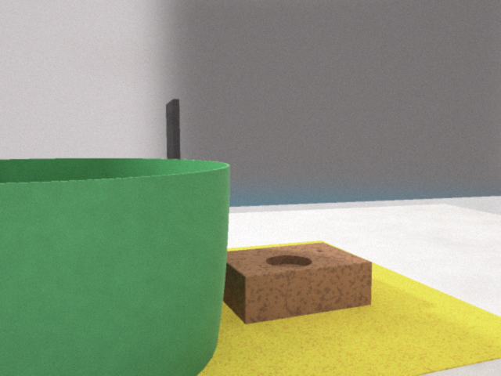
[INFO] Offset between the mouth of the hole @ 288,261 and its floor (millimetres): 6 millimeters
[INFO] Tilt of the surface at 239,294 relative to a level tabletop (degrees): 90 degrees
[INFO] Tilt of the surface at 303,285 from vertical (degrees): 0 degrees
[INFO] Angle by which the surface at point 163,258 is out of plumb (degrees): 3 degrees
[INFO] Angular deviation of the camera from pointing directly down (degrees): 84 degrees
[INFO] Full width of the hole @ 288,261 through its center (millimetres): 30 millimeters
